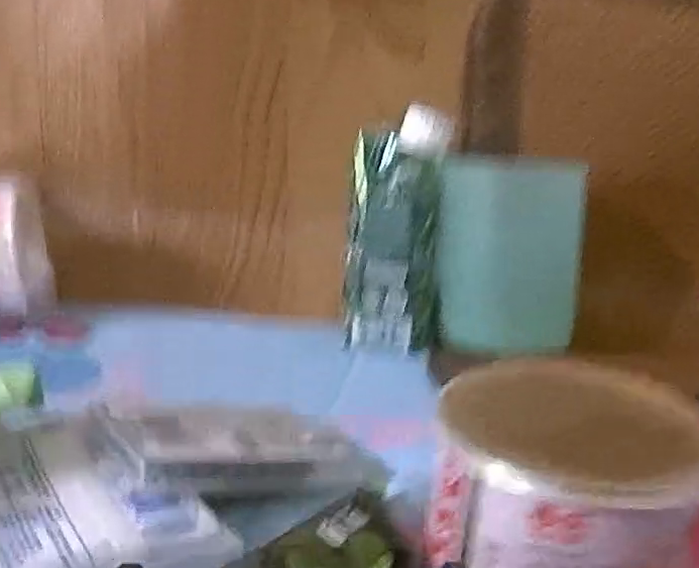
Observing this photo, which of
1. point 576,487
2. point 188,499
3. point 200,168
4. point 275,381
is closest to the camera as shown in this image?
point 576,487

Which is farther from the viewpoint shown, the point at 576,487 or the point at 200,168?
the point at 200,168

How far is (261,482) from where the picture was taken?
9.26 inches

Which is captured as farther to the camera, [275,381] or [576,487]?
[275,381]

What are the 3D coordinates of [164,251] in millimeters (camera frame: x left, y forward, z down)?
(121, 488, -23)

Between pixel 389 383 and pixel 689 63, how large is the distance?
259mm

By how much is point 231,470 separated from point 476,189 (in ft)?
0.686

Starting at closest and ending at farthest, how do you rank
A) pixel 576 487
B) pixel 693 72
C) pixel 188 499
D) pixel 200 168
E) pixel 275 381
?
1. pixel 576 487
2. pixel 188 499
3. pixel 275 381
4. pixel 693 72
5. pixel 200 168

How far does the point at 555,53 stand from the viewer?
410 mm

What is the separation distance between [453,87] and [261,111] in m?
0.118

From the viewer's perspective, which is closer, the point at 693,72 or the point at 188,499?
the point at 188,499

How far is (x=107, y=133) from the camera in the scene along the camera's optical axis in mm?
473

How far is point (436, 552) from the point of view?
0.195 m

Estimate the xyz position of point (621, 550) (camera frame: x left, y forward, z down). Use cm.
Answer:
(-6.6, 16.1, 6.1)

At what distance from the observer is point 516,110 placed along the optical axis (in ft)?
1.389

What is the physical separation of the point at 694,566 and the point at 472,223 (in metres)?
0.214

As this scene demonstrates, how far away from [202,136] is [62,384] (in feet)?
0.661

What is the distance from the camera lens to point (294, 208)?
0.473m

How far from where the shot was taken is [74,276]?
0.497 meters

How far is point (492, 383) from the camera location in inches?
8.66

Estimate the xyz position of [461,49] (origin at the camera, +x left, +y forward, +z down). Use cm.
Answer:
(-6.8, 43.4, -14.2)

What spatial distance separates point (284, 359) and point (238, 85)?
7.30 inches

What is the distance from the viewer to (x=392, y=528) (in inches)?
8.48
